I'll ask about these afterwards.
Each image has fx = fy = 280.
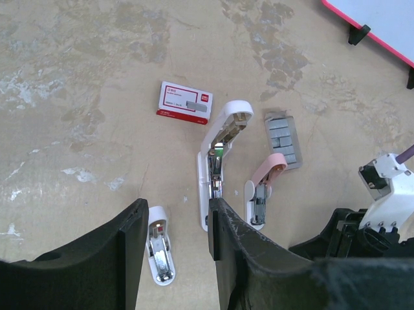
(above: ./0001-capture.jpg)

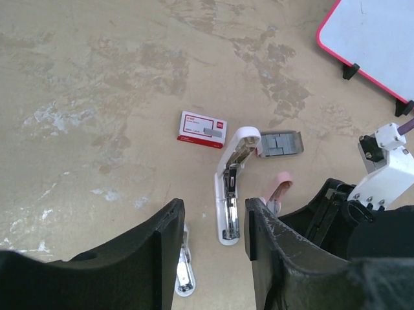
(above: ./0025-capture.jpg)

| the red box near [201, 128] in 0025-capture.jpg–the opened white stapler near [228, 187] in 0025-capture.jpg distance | 9.5 centimeters. |
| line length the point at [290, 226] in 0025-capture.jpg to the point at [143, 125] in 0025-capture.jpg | 24.0 centimeters. |
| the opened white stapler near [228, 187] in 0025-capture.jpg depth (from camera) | 37.6 centimeters. |
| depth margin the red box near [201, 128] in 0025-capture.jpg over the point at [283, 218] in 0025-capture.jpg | 7.6 centimeters. |
